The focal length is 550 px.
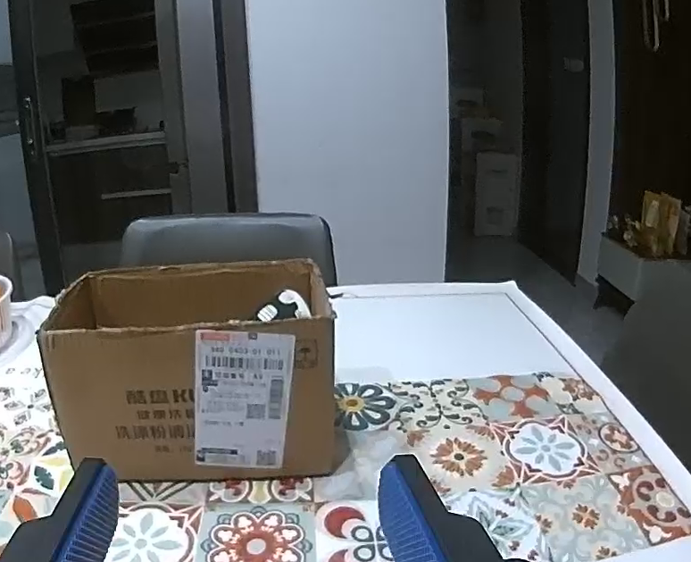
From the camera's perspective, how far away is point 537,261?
3331 mm

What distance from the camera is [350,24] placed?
1471 millimetres

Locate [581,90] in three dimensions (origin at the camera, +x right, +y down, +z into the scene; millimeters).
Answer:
(1324, -1038, 2704)

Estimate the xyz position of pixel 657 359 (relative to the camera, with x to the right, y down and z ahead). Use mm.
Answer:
(389, 86, 596)

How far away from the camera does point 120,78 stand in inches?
135.58

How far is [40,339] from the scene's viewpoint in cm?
37.1

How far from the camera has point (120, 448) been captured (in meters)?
0.411

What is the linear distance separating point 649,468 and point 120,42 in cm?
380.0

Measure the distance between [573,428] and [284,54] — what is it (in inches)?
51.64

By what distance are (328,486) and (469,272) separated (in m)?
2.756

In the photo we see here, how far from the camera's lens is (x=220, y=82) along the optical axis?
1.583 metres

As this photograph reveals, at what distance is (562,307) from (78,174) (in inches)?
120.74

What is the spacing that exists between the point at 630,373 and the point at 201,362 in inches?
20.82

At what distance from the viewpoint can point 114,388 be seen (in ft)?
1.283

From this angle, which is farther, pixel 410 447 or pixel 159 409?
pixel 410 447

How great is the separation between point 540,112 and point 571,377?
3088 millimetres

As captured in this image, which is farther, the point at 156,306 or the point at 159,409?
the point at 156,306

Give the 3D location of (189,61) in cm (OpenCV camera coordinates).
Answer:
(-47.6, -71.8, 162.9)

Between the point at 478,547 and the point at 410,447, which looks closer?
the point at 478,547

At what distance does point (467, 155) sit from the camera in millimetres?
3640

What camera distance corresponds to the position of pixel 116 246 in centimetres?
337.8

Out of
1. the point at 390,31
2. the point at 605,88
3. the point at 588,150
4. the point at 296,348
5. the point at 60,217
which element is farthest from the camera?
the point at 60,217

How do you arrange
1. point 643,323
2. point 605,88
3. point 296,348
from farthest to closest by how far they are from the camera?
point 605,88, point 643,323, point 296,348
